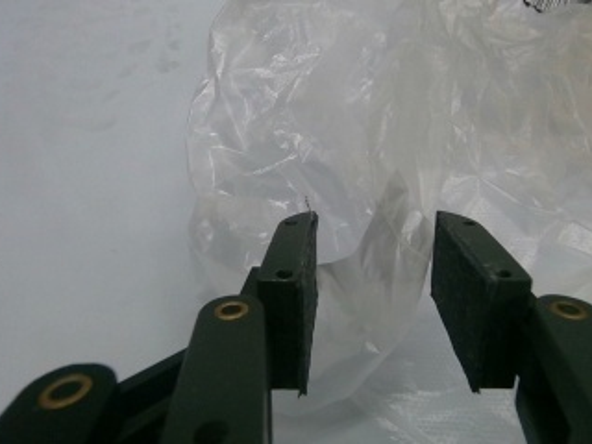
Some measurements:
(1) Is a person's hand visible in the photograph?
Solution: No, no person's hand is visible.
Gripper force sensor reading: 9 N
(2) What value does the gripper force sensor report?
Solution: The gripper force sensor reports 9 N.
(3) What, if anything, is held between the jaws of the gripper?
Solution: The gripper does not appear to be holding anything, as its jaws are open.
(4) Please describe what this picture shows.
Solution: The picture shows the two dark jaws of a gripper open in front of crumpled, translucent plastic lying on a pale surface.
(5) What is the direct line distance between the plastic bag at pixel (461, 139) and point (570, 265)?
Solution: About 0.070 meters
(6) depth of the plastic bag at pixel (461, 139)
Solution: About 0.176 meters
